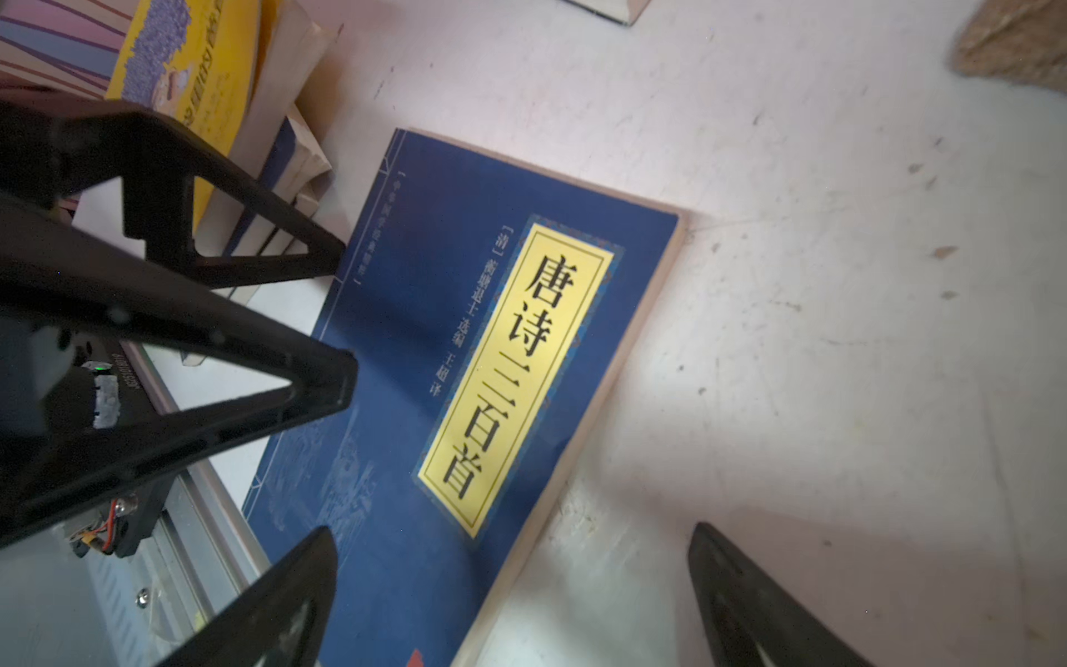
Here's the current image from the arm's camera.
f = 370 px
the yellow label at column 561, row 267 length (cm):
10.1
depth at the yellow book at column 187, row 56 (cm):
21.0
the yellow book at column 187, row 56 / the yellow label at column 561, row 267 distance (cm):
25.0
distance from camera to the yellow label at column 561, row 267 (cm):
12.8
